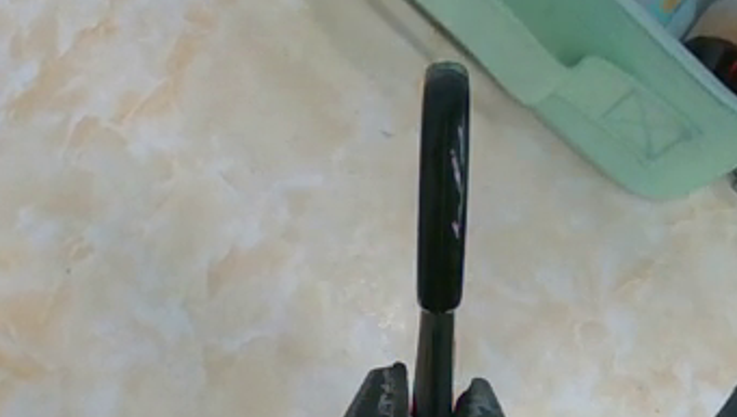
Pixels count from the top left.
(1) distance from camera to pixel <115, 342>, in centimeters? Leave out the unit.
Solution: 32.2
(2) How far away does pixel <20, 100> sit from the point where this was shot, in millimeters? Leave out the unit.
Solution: 342
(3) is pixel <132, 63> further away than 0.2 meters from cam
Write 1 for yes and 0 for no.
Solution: 1
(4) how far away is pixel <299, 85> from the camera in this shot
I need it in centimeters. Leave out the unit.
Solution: 37.4
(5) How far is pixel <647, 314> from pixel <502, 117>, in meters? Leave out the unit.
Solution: 0.102
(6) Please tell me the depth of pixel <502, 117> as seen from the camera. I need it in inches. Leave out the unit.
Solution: 15.5
